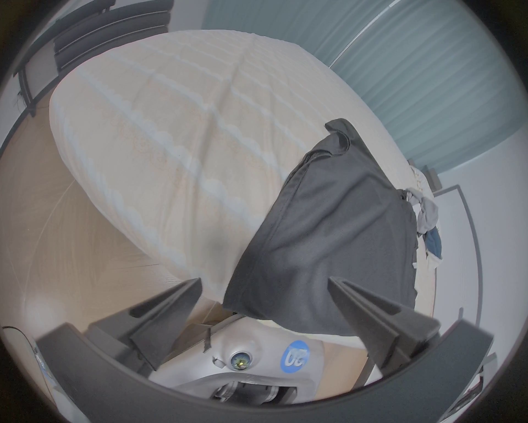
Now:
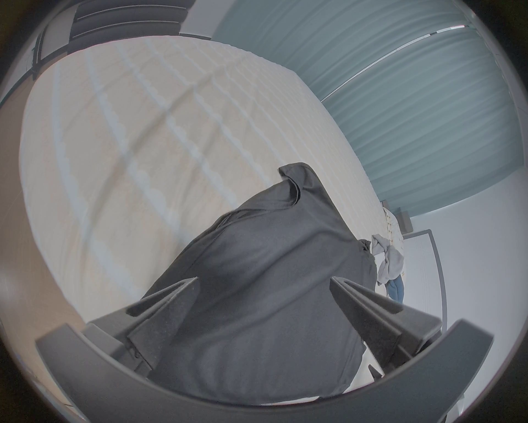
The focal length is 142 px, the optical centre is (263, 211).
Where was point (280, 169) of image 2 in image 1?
[327, 125]
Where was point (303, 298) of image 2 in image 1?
[370, 228]
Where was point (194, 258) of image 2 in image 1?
[295, 186]
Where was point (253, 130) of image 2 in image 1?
[296, 96]
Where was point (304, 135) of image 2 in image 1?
[331, 98]
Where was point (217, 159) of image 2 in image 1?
[282, 116]
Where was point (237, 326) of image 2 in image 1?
[335, 246]
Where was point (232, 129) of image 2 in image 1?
[281, 95]
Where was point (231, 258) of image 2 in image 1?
[318, 188]
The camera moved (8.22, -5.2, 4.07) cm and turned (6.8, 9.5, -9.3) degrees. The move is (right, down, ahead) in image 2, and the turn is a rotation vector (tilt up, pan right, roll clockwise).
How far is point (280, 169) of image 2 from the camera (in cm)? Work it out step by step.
Match in image 1: (327, 125)
Lens distortion: too large to triangulate
Depth by eye ≈ 26.0 cm
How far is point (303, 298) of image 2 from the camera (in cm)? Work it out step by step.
Match in image 1: (370, 228)
Lens distortion: too large to triangulate
Depth by eye ≈ 20.3 cm
